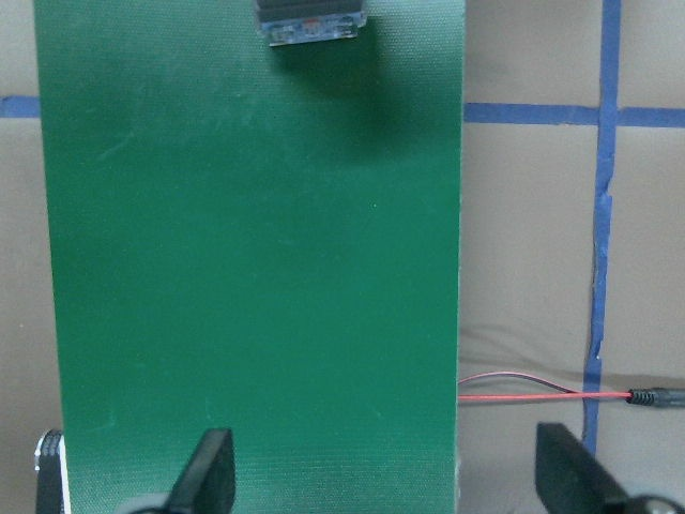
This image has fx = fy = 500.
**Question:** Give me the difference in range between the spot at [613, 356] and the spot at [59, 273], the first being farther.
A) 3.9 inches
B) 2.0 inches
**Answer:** A)

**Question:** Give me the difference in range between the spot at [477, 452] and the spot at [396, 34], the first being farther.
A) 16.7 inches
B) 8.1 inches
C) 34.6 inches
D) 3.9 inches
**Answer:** D)

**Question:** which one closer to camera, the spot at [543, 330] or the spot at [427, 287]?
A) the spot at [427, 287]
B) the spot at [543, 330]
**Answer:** A)

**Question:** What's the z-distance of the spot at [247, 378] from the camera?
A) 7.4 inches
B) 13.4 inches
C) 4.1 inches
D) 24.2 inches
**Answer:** A)

